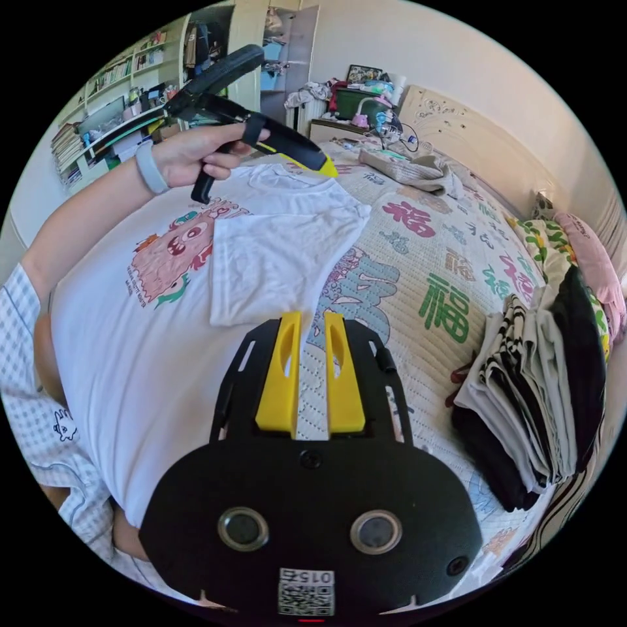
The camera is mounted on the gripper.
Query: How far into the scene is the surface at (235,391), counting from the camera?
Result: 0.068 metres.
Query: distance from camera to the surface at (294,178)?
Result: 0.347 metres.
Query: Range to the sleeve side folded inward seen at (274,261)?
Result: 0.228 metres.
